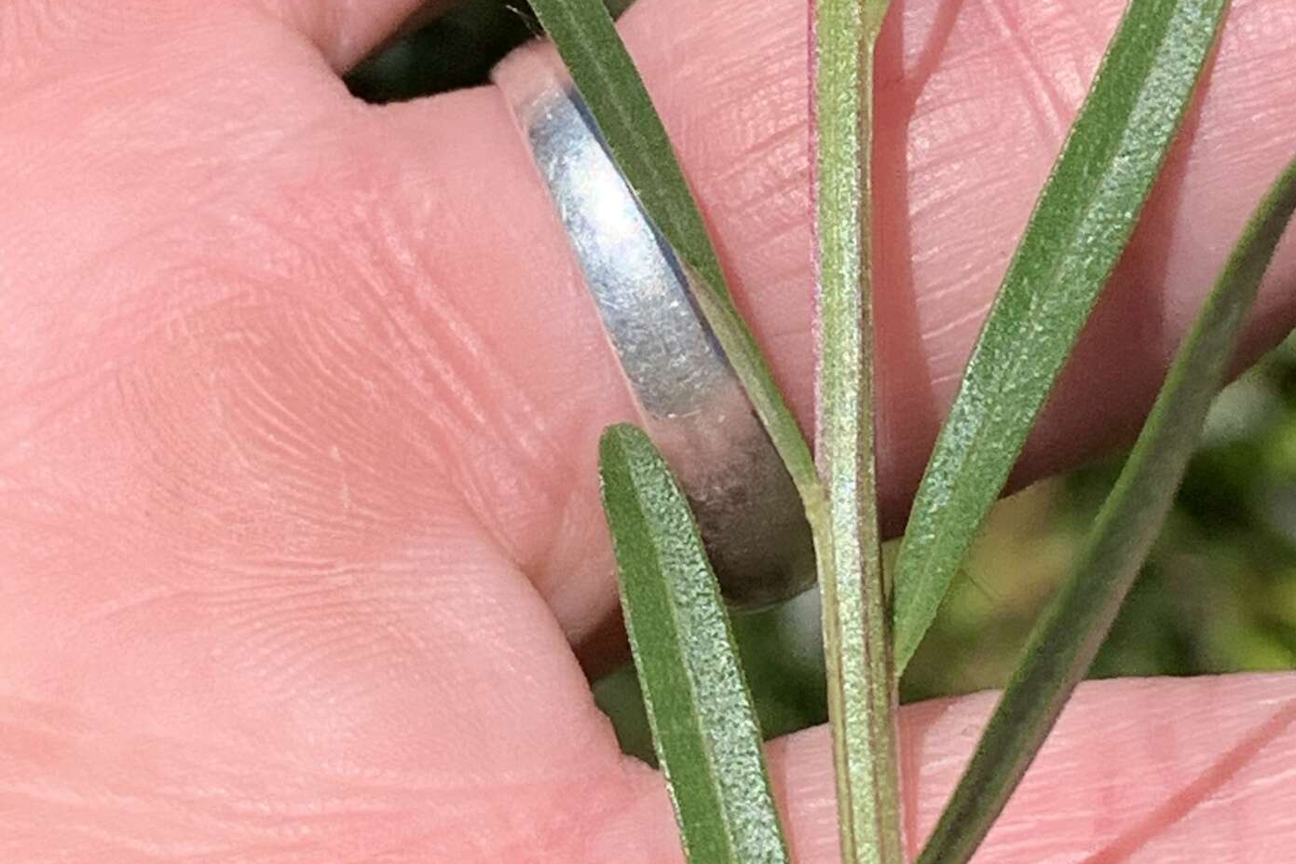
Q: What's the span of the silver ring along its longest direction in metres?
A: 0.022 metres.
